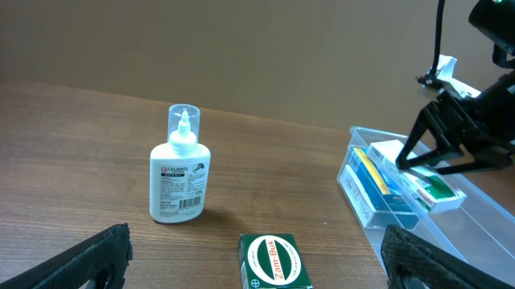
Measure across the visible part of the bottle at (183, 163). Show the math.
True span ~ 6.0 cm
Endpoints: (150, 163), (209, 163)
Span in pixels = 209 - 150 = 59 px
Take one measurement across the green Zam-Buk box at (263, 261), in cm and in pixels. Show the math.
True span ~ 6.4 cm
Endpoints: (240, 261), (302, 261)
Span in pixels = 302 - 240 = 62 px
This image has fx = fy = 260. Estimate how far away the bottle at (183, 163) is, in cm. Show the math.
Depth = focal length * true span / span in pixels = 260 * 6.0 / 59 = 26.4 cm
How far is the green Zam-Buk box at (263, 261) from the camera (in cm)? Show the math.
Depth = focal length * true span / span in pixels = 260 * 6.4 / 62 = 26.8 cm
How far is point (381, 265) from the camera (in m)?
0.323
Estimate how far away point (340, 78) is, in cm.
60.6
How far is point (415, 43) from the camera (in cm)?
57.9
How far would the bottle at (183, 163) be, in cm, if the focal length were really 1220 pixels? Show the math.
Depth = focal length * true span / span in pixels = 1220 * 6.0 / 59 = 124.1 cm
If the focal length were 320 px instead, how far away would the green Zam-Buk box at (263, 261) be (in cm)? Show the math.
Depth = focal length * true span / span in pixels = 320 * 6.4 / 62 = 33.0 cm
